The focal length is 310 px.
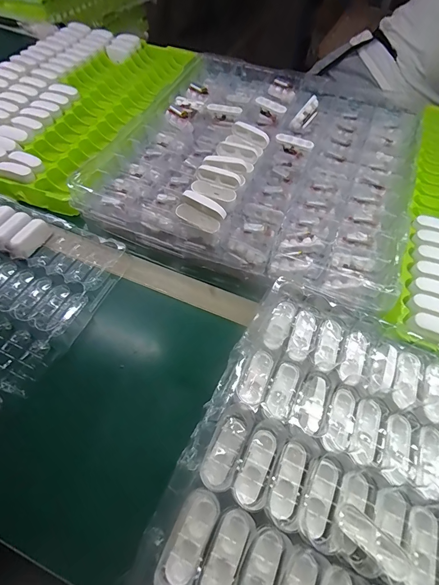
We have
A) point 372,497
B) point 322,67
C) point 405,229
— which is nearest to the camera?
point 372,497

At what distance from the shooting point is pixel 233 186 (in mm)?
427

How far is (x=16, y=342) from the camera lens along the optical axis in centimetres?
38.2

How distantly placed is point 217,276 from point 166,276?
7.6 centimetres

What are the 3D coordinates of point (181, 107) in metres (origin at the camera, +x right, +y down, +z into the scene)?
(-0.068, -0.337, 0.564)

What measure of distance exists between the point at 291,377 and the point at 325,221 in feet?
0.816

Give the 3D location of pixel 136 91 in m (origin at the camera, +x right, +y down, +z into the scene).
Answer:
(-0.175, -0.426, 0.657)

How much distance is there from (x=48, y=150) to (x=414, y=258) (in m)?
0.667

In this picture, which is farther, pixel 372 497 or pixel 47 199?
pixel 47 199

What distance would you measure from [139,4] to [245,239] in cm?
123.0

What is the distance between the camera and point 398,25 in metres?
0.718

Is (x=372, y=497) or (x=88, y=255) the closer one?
(x=372, y=497)

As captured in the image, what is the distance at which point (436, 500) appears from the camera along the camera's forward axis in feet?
0.938

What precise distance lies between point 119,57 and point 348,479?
937 millimetres

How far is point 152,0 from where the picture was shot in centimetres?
117.0

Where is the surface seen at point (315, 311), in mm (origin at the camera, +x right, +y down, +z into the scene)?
(117, 23, 378)

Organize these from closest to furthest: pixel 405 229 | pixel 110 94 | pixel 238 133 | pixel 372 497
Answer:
pixel 372 497, pixel 405 229, pixel 238 133, pixel 110 94

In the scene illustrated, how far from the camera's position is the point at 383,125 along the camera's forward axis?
556mm

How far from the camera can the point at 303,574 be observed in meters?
0.263

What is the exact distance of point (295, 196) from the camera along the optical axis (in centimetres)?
49.8

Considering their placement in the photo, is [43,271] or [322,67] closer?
[43,271]

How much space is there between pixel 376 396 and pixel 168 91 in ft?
1.924

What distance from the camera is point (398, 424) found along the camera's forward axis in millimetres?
320
